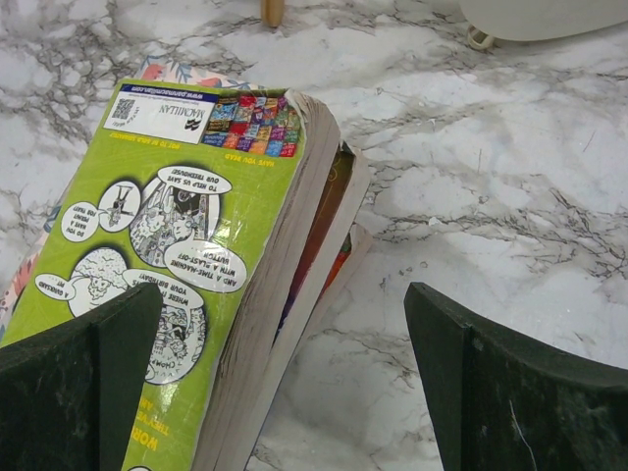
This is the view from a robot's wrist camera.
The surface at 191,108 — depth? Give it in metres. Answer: about 0.209 m
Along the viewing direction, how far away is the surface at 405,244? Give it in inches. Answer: about 13.9 in
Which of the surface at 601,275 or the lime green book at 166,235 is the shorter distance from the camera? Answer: the lime green book at 166,235
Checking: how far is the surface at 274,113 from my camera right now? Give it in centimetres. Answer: about 18.8 cm
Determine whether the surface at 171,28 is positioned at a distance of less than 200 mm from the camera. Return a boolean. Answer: false
